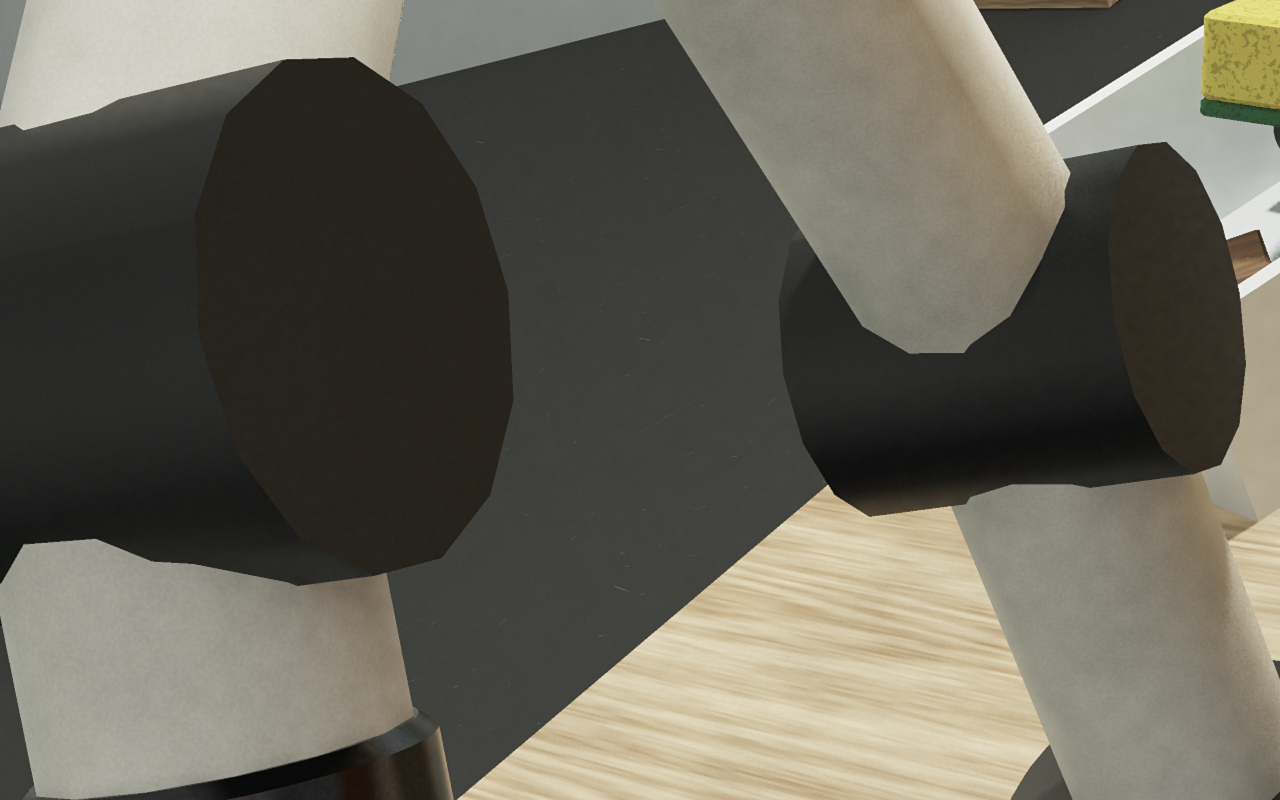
What's the distance to the spot at (x=1270, y=644) from the camera position (cm)? 103 cm.
What's the distance to the spot at (x=1207, y=479) from the camera position (cm)? 111 cm.
What's the distance to the spot at (x=516, y=245) from the camera position (cm)? 372 cm.
What's the distance to the spot at (x=1076, y=394) from the camera position (cm)? 81 cm.
What's the distance to the spot at (x=1242, y=115) from the camera position (cm)? 116 cm.
What's the distance to the spot at (x=1187, y=112) from the camera position (cm)? 128 cm.
